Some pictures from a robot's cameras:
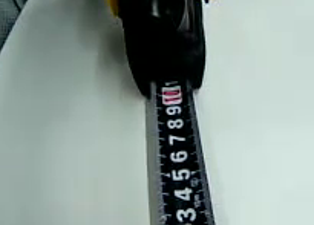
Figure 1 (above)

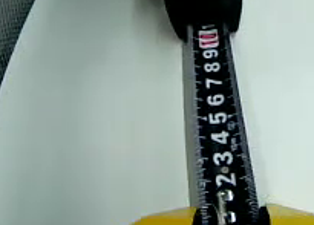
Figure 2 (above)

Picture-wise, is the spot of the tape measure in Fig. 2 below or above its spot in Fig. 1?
above
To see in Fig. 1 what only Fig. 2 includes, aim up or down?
down
